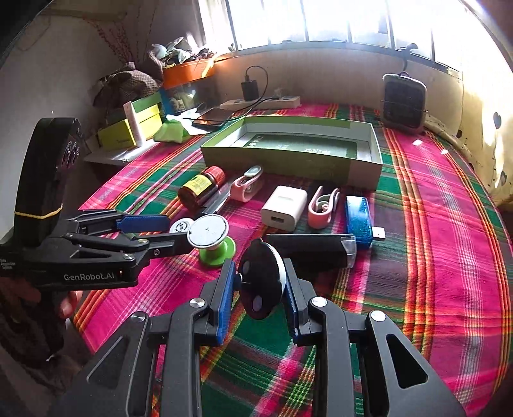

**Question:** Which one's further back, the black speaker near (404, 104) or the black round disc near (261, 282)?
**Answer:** The black speaker sits farther back.

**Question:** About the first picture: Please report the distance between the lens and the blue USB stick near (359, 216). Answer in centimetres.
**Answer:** Estimated at 15.7cm.

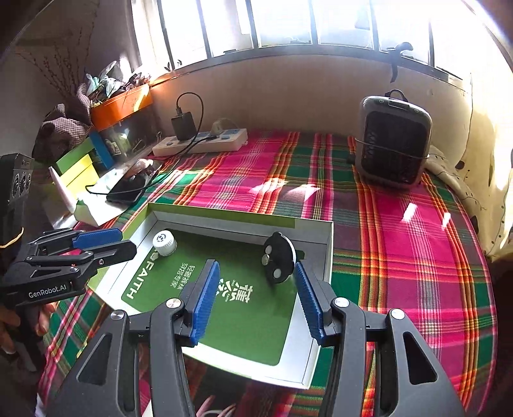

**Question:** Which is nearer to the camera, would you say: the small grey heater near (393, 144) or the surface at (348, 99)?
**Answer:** The small grey heater near (393, 144) sits closer.

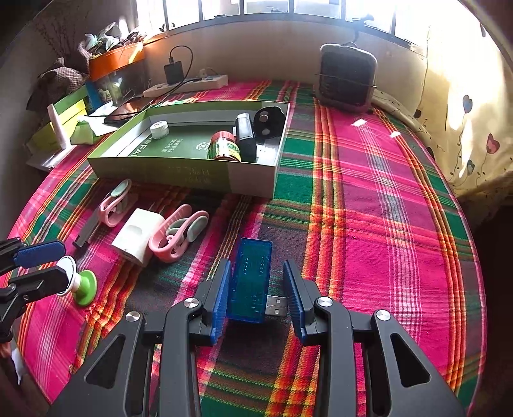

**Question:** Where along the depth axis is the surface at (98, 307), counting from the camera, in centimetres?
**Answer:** Somewhere near 10.6cm.

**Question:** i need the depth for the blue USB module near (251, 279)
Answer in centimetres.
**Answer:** 11.2cm or so.

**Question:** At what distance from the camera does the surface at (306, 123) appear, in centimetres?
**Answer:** Close to 26.7cm.

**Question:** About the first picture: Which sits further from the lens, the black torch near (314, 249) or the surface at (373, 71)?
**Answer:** The surface at (373, 71) is deeper.

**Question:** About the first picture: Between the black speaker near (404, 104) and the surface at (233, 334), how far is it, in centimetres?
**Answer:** About 50.2cm.

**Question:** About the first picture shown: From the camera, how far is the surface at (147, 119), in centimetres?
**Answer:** Close to 53.4cm.

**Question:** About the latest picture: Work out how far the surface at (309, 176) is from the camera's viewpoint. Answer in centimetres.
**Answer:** I'd estimate 18.8cm.

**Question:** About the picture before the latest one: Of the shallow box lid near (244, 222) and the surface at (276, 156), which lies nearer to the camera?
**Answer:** The shallow box lid near (244, 222) is closest.

